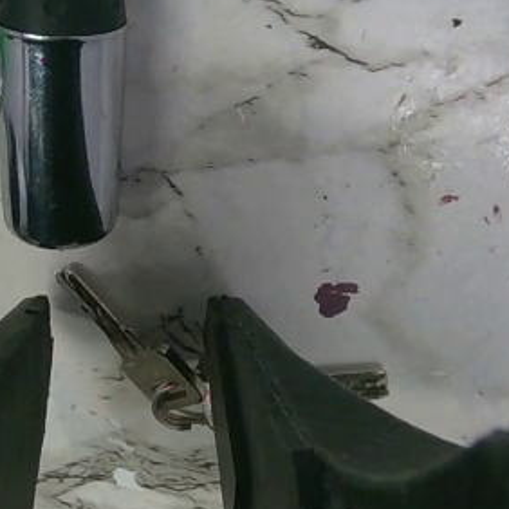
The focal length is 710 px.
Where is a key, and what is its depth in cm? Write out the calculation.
Position in the image: (157, 369)
Opposite edges: (59, 272), (192, 405)
Span in pixels = sqrt((192 - 59)**2 + (405 - 272)**2) = 188 px
Real span ~ 4.4 cm
Distance from the camera = focal length * real span / span in pixels = 710 * 4.4 / 188 = 16.6 cm
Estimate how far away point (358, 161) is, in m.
0.131
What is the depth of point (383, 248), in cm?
13.8
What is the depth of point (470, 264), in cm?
13.7
